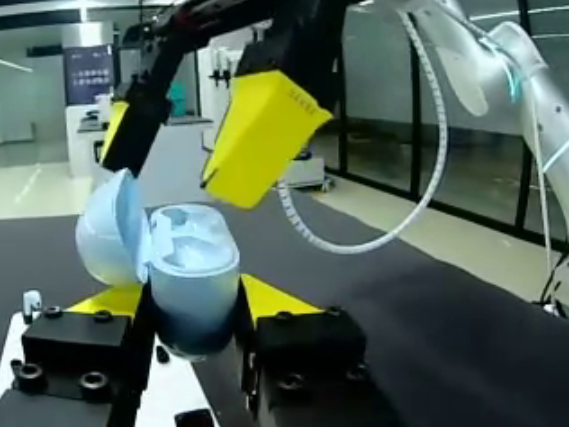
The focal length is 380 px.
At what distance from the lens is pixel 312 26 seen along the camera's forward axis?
0.101 metres

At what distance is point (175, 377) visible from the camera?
0.266 meters

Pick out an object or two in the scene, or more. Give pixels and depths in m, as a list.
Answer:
- pale blue case (173, 265): 0.100 m

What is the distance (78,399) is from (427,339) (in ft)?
1.034

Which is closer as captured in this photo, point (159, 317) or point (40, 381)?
point (40, 381)

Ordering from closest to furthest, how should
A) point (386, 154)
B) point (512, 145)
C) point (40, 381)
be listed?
point (40, 381) < point (512, 145) < point (386, 154)

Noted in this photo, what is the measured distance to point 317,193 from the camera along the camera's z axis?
3.151 m

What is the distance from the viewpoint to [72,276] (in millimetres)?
415

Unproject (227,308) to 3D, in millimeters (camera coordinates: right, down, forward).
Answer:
(-16, 28, 109)

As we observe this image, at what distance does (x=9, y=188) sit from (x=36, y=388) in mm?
4062

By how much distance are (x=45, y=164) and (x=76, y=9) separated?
226.5cm

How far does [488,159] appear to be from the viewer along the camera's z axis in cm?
225.6

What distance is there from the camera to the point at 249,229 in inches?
23.50

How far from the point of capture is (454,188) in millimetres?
2527

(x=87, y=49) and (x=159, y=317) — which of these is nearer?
(x=159, y=317)

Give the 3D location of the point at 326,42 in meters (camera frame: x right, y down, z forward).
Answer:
(0.014, -0.050, 0.105)

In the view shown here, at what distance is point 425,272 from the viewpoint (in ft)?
1.462

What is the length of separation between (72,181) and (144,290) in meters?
4.010
